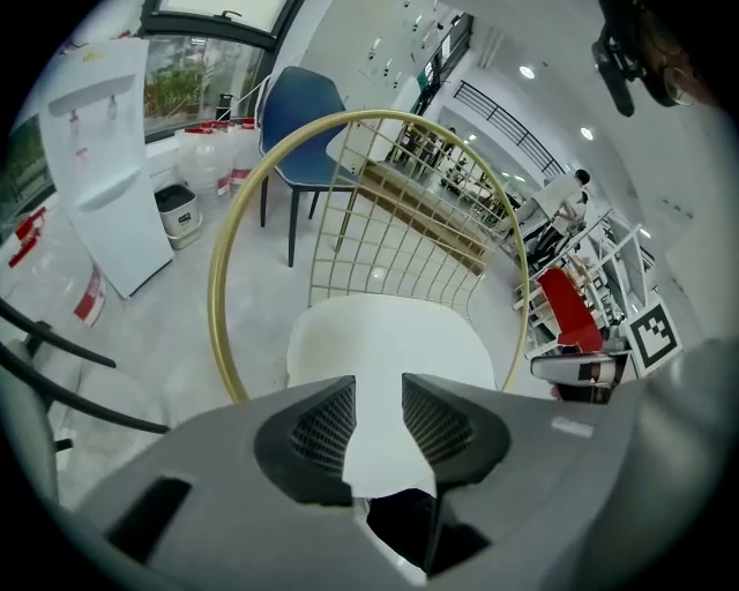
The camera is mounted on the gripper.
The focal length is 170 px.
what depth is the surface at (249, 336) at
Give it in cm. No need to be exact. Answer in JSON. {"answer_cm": 56}
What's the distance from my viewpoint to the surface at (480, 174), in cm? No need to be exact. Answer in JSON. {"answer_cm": 413}
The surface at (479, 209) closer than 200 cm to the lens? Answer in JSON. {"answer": false}
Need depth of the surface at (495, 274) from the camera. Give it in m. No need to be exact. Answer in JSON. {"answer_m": 2.30}
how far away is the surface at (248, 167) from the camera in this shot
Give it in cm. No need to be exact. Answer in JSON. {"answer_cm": 72}
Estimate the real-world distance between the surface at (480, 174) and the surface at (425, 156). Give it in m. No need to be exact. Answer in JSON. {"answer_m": 3.16}
